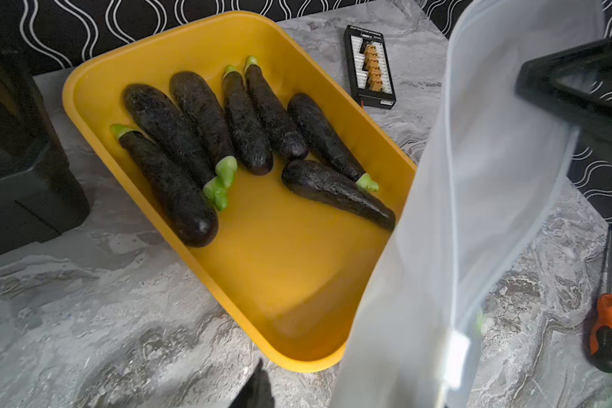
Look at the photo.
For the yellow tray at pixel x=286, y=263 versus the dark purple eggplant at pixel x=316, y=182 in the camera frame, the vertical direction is down.
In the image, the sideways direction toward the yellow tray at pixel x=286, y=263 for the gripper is left.
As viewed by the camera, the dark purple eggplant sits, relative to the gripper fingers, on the left.
